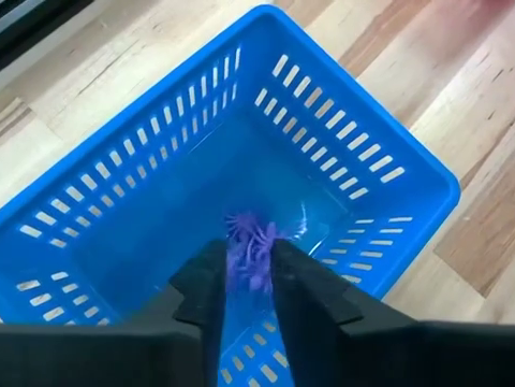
Would a straight approach by the gripper miss the purple spider at (x=249, y=245) by more than 4.1cm? Reply YES or NO.
NO
Horizontally, relative to the blue basket at (x=89, y=204), is the purple spider at (x=249, y=245) left or right in the picture?
right
Would the fingertips stop short of being level with the blue basket at (x=89, y=204) if the gripper moved 10cm the way it points? Reply YES or NO.
NO
Does 15cm of forward motion undershoot the purple spider at (x=249, y=245), in terms of where the gripper's fingertips end up? Reply YES or NO.
NO
